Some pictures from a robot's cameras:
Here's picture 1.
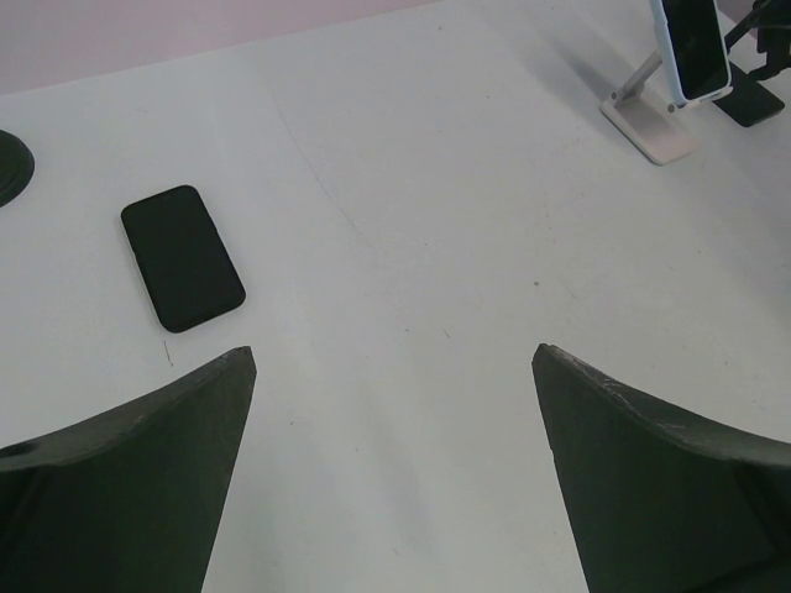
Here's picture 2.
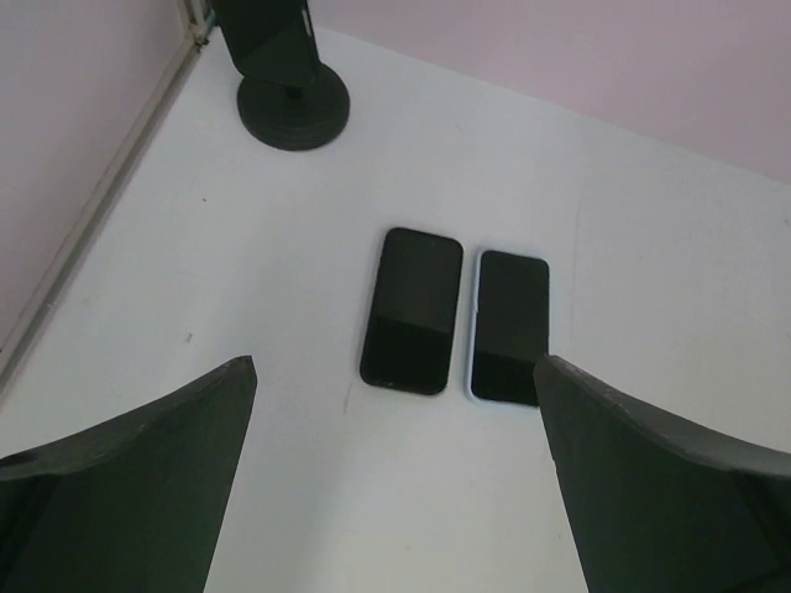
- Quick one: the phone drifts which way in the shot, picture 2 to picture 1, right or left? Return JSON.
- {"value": "left"}
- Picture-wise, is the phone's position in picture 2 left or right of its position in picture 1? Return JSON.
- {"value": "right"}
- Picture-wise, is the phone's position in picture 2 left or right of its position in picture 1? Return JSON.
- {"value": "right"}
